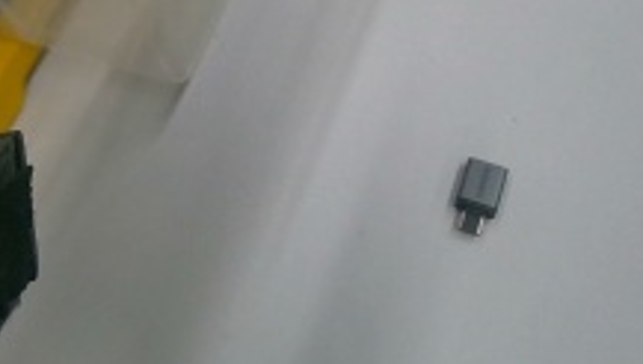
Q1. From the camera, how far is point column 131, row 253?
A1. approx. 241 mm

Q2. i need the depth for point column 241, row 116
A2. approx. 259 mm

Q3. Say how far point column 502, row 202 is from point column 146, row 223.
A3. approx. 132 mm

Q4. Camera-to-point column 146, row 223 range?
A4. approx. 245 mm

